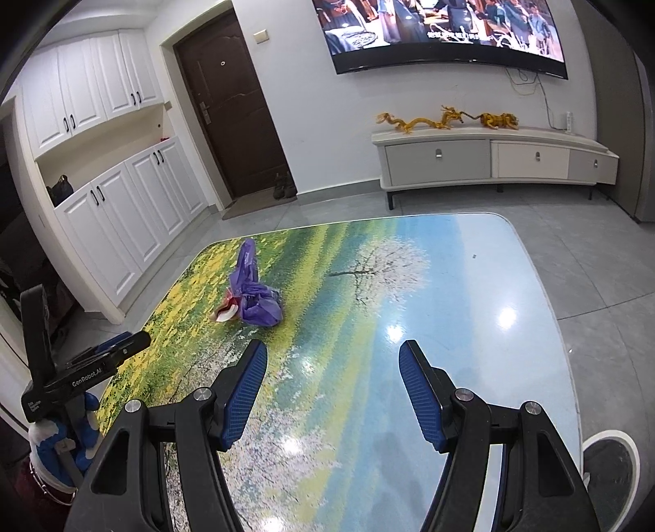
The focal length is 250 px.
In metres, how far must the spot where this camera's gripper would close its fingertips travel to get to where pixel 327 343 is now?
0.113

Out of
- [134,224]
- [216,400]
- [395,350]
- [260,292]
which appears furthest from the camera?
[134,224]

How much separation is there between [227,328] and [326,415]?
174 millimetres

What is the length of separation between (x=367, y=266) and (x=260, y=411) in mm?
204

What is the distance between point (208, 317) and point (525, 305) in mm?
388

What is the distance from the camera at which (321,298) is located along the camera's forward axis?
0.945 feet

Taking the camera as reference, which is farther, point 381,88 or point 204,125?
point 204,125

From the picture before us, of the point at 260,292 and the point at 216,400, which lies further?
the point at 260,292

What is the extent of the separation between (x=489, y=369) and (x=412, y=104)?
1.513m

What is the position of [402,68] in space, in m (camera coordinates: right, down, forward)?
(0.391, -1.195, 1.016)

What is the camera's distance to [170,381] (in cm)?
24.6

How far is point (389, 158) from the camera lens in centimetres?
117.0

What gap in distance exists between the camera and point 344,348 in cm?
23.0

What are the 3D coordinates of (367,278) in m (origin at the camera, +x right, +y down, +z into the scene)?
(0.040, 0.000, 0.293)

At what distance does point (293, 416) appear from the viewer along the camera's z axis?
188 mm

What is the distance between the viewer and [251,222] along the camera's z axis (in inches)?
70.99

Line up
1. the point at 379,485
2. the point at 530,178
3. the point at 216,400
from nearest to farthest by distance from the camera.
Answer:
the point at 216,400
the point at 379,485
the point at 530,178

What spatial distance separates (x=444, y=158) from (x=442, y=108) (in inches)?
14.74

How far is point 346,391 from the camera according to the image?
0.195 metres

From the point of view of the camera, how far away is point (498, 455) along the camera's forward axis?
4.55 inches

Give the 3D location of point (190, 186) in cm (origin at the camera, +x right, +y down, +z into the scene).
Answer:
(-137.6, -89.1, 204.1)

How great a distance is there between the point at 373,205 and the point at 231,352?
1.357 meters

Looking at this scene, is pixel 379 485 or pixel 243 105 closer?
pixel 379 485

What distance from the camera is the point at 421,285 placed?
0.261m

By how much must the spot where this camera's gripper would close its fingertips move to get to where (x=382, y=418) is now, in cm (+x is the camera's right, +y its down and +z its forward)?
(3.7, 7.0, 4.0)

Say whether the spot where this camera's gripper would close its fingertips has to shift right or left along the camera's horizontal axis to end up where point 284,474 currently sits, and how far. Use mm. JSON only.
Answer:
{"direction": "left", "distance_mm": 38}

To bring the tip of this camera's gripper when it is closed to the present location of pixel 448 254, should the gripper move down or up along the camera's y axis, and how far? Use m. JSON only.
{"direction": "up", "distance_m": 0.067}
